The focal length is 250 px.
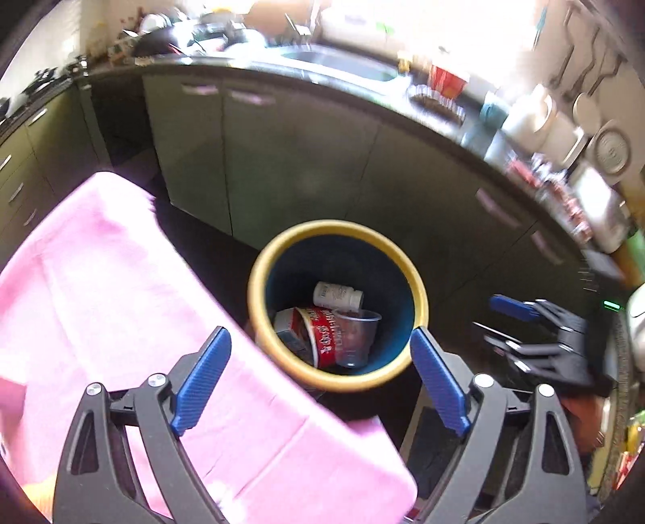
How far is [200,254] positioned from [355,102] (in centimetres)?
84.6

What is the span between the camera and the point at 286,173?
62.9 centimetres

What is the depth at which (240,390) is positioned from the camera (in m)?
0.184

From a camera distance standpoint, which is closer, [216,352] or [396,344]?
[216,352]

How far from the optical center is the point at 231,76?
0.443 meters

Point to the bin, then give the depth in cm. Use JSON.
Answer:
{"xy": [258, 290], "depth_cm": 28.6}

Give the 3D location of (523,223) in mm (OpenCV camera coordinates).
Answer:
(463, -92, 417)

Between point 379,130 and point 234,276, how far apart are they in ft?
2.470

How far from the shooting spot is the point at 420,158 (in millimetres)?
444

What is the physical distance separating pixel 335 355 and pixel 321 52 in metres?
0.942

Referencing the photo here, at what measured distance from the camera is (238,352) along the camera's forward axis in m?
0.201

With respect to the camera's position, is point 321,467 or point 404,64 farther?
point 404,64

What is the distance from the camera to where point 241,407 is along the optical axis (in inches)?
6.95

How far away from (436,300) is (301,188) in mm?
555

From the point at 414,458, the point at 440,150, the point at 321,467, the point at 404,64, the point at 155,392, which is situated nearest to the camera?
the point at 155,392

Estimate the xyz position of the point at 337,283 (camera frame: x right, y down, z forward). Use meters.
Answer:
(0.032, 0.034, 0.454)

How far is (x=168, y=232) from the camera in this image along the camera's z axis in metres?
0.986

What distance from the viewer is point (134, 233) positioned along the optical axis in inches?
9.18
